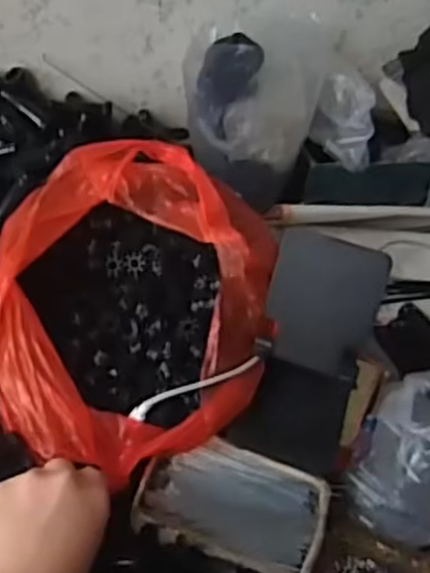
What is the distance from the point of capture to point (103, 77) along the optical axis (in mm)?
785

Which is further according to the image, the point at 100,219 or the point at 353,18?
the point at 353,18

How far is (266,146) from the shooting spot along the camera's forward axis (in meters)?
0.743

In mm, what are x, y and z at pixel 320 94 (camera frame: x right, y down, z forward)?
(105, -192, 739)

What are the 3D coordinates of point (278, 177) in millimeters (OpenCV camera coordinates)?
(67, -117, 786)

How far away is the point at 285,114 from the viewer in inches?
28.70

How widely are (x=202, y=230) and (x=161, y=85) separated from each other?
31.4 cm

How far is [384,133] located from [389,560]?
0.490m

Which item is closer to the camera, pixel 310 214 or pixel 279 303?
pixel 279 303

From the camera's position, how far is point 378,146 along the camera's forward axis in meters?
0.878

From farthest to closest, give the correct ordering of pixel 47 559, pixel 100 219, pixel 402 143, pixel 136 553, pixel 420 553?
pixel 402 143 > pixel 100 219 > pixel 420 553 > pixel 136 553 > pixel 47 559

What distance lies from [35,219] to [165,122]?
0.329 meters

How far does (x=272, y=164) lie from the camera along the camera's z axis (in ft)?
2.504

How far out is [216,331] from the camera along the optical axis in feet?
1.838

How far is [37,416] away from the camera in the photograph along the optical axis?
52.7cm

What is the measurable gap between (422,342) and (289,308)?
0.651ft

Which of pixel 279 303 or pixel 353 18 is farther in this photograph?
pixel 353 18

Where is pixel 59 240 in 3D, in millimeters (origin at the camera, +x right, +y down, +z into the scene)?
(-131, -39, 613)

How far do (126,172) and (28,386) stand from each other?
7.45 inches

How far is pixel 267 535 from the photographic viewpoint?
55.5 centimetres

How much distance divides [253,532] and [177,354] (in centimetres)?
13.8

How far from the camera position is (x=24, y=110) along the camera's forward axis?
73.3cm

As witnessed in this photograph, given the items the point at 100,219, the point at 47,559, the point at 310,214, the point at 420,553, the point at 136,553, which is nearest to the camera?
the point at 47,559
